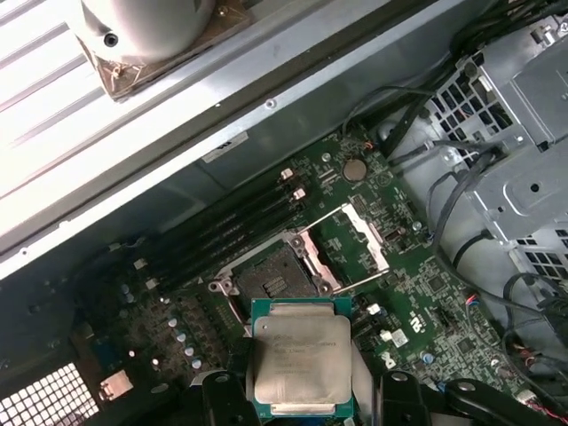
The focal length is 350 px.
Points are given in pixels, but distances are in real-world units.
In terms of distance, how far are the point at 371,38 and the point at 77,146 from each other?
1.013ft

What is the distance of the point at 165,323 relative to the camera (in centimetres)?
31.1

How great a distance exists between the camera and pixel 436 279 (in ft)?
1.010

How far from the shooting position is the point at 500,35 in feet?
0.790

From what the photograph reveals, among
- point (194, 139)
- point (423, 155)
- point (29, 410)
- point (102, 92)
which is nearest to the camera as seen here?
point (194, 139)

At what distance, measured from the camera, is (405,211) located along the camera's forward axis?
31.3 cm

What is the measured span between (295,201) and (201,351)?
6.10 inches

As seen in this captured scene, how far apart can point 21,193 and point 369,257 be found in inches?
13.62

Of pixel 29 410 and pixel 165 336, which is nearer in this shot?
pixel 29 410

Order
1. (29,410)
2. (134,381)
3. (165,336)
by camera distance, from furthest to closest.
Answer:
(165,336) > (134,381) > (29,410)

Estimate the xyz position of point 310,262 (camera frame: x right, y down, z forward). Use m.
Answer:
(0.024, 0.039, 0.303)

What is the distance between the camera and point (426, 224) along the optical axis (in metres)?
0.311

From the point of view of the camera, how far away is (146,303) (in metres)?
0.313

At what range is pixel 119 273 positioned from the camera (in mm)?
315

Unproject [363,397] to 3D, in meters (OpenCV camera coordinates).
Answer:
(0.030, 0.066, 0.128)

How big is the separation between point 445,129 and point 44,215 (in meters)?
0.313

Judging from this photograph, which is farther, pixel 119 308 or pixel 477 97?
pixel 119 308

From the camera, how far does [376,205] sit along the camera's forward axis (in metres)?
0.314

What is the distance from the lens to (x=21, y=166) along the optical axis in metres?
0.353

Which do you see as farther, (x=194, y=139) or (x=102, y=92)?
(x=102, y=92)

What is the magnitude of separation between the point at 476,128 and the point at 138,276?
1.026 feet

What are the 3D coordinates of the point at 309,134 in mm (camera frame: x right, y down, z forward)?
(23, -69, 293)

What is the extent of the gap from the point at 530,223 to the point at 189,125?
8.71 inches
